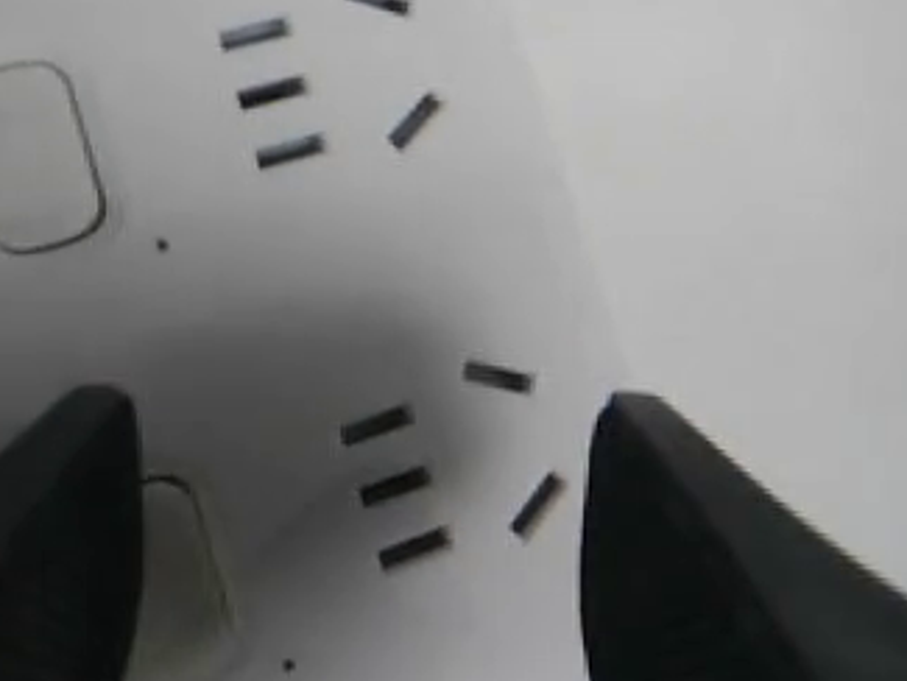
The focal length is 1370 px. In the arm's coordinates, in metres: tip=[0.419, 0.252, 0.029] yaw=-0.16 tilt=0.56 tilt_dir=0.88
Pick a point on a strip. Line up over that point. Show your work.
Strip: pixel (425, 542)
Spot straight below the gripper: (316, 542)
Offset right in the picture: about 0.010 m
Offset up in the picture: about 0.000 m
Picture right, in the arm's axes = (cos(yaw), sin(yaw)) = (cos(-0.16), sin(-0.16)) = (0.987, -0.159)
Picture up, in the arm's axes = (-sin(yaw), cos(yaw)) = (0.159, 0.987)
Move = offset right * picture right + offset up * picture up = 0.010 * (0.987, -0.159) + 0.000 * (0.159, 0.987) = (0.010, -0.002) m
New position = tip + move = (0.419, 0.252) + (0.010, -0.002) = (0.429, 0.250) m
Distance to move = sqrt(0.010^2 + (-0.002)^2) = 0.010 m
Already lined up (within 0.02 m)? 0.010 < 0.02, so yes
